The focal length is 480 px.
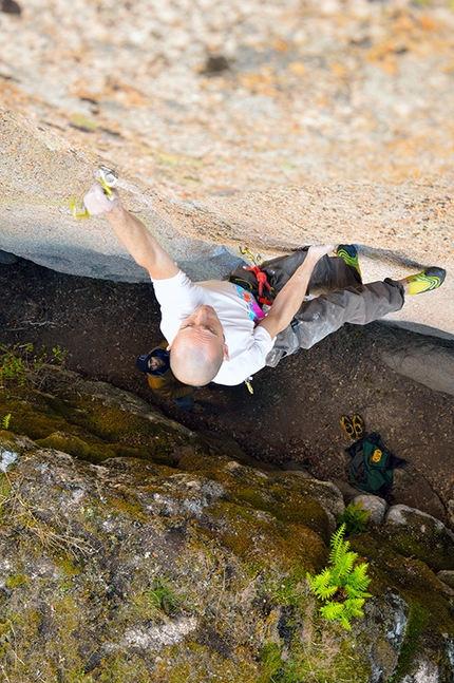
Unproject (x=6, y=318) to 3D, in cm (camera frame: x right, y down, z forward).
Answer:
(-329, -35, 711)

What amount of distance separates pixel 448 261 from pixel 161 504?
2.72 metres

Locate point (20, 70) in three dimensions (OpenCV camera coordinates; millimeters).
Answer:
(-773, -1016, 1780)

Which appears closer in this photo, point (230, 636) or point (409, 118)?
point (409, 118)

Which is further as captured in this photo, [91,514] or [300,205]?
[91,514]

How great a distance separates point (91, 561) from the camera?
3447mm

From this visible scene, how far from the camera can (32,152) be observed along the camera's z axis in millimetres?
3824

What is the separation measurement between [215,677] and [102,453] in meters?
1.97

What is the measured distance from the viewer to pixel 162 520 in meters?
3.56

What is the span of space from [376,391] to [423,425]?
72 centimetres

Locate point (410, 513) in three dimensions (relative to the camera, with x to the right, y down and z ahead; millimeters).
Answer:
(1852, 1740, 4805)

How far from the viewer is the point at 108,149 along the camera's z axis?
2.20 metres

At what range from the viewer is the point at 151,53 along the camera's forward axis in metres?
1.61

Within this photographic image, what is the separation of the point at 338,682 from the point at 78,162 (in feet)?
14.1

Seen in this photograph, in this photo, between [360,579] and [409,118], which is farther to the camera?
[360,579]

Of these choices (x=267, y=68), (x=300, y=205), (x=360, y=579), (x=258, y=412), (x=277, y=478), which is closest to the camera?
(x=267, y=68)

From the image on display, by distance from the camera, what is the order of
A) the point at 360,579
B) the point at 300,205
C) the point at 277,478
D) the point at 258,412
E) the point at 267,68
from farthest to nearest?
the point at 258,412 → the point at 277,478 → the point at 360,579 → the point at 300,205 → the point at 267,68

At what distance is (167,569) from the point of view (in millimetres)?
3432

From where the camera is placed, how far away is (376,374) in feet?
20.7

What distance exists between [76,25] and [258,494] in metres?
3.61

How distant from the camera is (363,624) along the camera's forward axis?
3.33 metres

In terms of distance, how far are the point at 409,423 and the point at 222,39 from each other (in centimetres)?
556

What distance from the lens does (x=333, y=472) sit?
6148 millimetres
